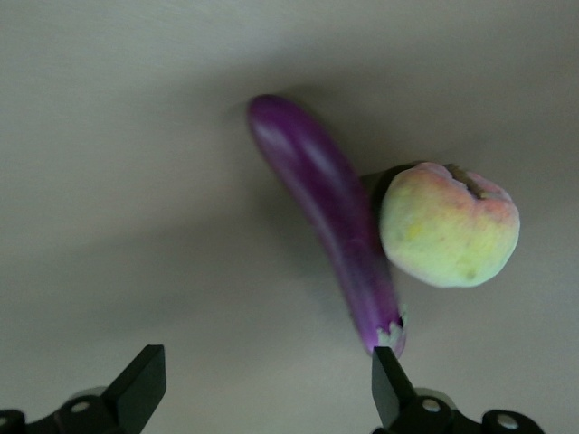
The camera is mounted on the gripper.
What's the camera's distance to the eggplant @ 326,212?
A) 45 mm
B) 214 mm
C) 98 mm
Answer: B
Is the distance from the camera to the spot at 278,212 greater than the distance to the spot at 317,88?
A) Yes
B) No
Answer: A
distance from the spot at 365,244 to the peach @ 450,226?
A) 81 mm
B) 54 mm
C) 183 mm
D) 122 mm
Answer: B
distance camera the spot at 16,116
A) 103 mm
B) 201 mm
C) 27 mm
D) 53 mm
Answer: B
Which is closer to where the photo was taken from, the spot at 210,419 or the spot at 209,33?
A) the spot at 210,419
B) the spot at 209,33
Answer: B
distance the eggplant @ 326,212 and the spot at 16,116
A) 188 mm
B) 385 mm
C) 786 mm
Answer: A
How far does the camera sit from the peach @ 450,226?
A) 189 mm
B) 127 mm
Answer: A
